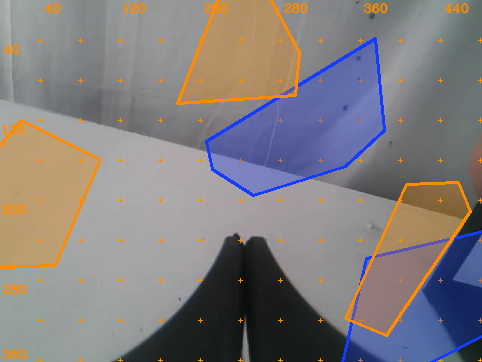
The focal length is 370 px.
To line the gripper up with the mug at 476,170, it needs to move 21.9cm right.
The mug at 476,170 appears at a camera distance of 35.0cm.
